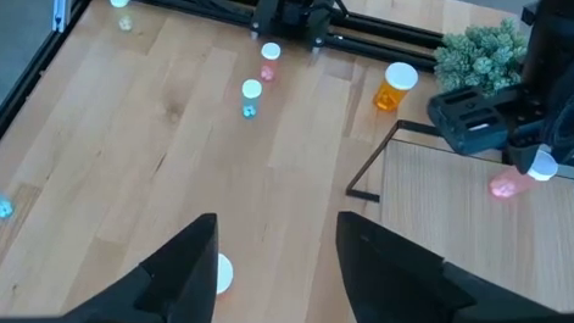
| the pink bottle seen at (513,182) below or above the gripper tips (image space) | above |
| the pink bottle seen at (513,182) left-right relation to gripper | right |
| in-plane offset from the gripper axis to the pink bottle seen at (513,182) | right: 0.251 m / down: 0.090 m |
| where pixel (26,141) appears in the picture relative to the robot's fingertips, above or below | above |
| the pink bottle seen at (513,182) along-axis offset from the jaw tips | 0.252 m |
